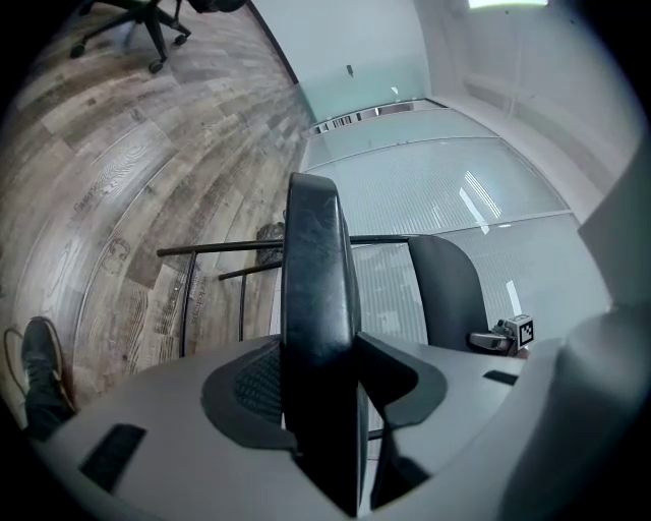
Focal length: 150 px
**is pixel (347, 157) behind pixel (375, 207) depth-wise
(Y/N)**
Y

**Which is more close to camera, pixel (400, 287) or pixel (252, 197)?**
pixel (400, 287)

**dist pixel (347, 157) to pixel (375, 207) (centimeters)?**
86.1

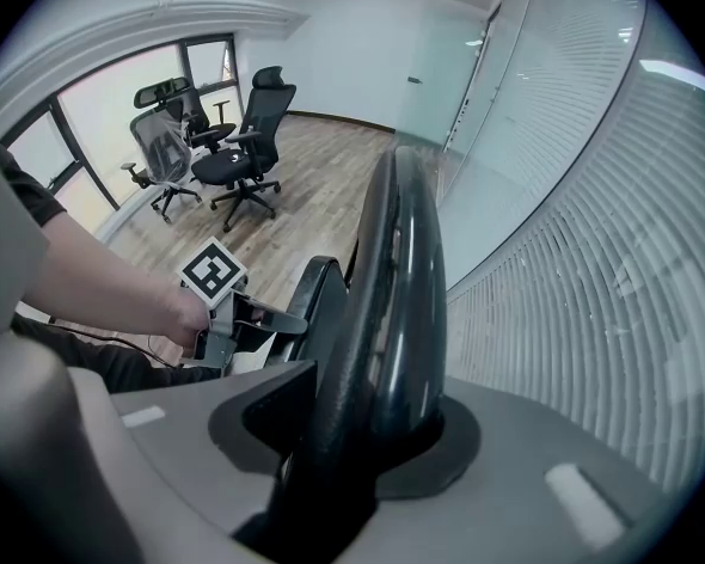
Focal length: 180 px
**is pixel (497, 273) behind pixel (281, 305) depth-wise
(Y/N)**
N

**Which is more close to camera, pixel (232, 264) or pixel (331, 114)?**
pixel (232, 264)

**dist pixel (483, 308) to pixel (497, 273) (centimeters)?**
12.5

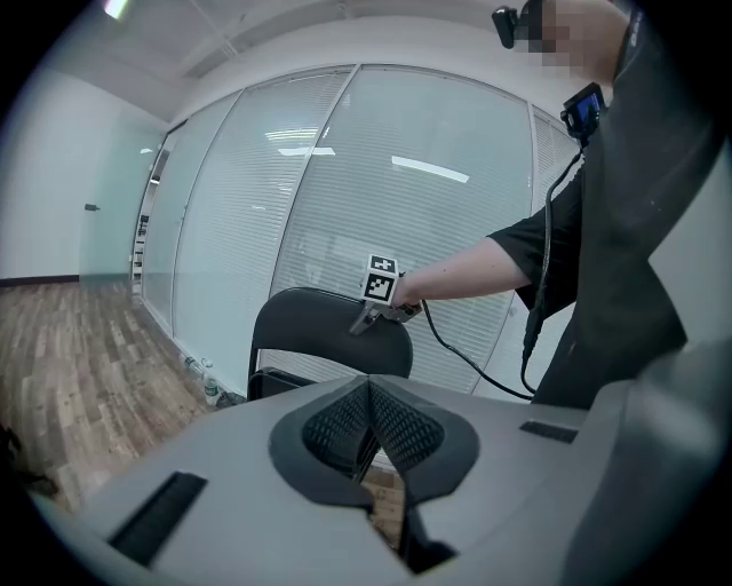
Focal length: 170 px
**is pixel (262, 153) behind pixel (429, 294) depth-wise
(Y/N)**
Y

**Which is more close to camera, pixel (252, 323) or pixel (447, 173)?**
pixel (447, 173)

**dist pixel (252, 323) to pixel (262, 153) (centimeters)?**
102.8

